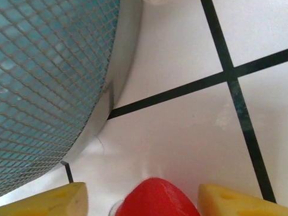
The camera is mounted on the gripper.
<question>Estimate, in the real 3D scene, the distance from the surface at (124, 108) to the surface at (136, 59).</question>
<answer>0.9 inches</answer>
<question>From this vantage point, how far off is the surface at (267, 124)?</question>
<answer>3.2 inches</answer>
<question>I'm wondering how far the surface at (103, 90) is from the surface at (232, 143).</question>
<answer>2.2 inches</answer>
<question>The surface at (124, 108) — depth?</question>
<answer>4.4 inches</answer>
<question>distance camera the surface at (103, 90)</question>
<answer>3.9 inches</answer>
